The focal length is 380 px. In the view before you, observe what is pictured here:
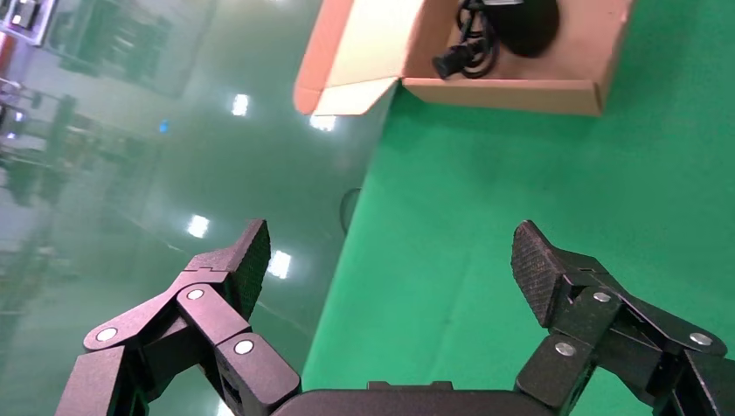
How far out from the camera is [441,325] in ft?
1.187

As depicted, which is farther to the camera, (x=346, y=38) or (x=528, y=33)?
(x=346, y=38)

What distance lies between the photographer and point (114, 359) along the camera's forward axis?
82 mm

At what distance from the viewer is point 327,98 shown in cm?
49.6

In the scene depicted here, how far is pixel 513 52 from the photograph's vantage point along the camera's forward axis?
36.2cm

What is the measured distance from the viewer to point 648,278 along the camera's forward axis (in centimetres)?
27.9

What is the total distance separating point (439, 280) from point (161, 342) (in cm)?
30.4

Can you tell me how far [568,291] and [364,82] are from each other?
391mm

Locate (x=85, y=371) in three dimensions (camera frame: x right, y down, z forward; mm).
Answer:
(-60, 35, 79)

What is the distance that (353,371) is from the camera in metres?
0.407

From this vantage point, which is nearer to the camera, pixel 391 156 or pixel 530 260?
pixel 530 260

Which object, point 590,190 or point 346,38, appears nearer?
point 590,190

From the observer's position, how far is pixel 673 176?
0.925ft

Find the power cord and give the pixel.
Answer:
(465,46)

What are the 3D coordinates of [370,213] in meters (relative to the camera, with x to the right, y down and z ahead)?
(0.003, 0.007, 0.430)

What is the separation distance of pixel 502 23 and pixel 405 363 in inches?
13.02

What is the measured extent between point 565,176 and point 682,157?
80 millimetres

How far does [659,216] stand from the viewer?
0.282 metres
